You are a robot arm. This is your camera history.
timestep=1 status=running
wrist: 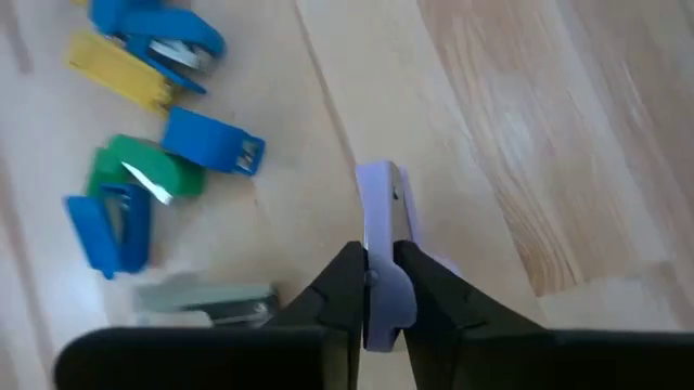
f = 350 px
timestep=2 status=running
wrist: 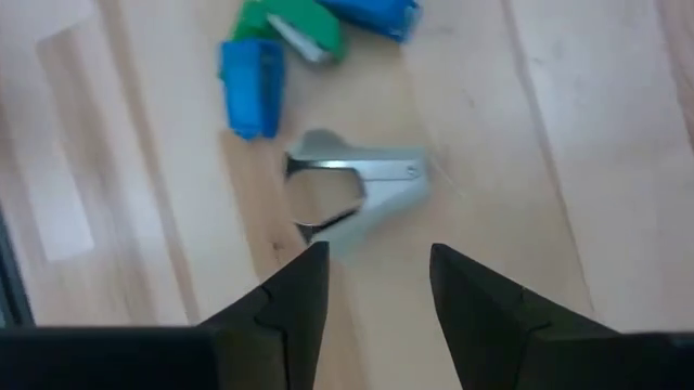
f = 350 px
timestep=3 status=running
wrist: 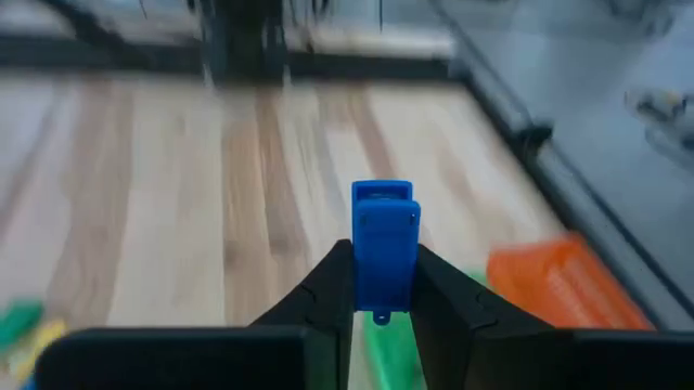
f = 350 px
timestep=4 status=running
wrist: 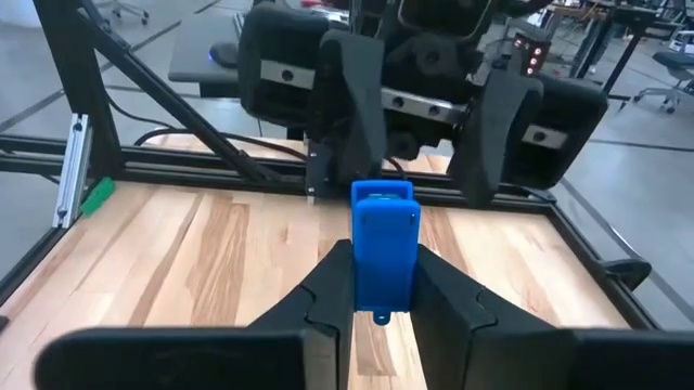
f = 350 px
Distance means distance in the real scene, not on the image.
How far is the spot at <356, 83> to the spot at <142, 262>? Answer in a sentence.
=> The distance of the spot at <356, 83> from the spot at <142, 262> is about 39.3 centimeters.
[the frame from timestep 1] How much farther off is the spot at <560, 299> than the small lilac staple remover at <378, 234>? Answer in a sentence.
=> Relative to the small lilac staple remover at <378, 234>, the spot at <560, 299> is further back by 2.5 centimeters.
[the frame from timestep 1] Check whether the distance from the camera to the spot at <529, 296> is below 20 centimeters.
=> Yes
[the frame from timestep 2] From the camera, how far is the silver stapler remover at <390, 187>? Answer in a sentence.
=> Seen from the camera, the silver stapler remover at <390, 187> lies at a depth of 12.9 centimeters.
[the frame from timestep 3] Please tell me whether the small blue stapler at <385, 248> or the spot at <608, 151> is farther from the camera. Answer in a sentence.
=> Given the small blue stapler at <385, 248> and the spot at <608, 151>, the farther one from the lens is the spot at <608, 151>.
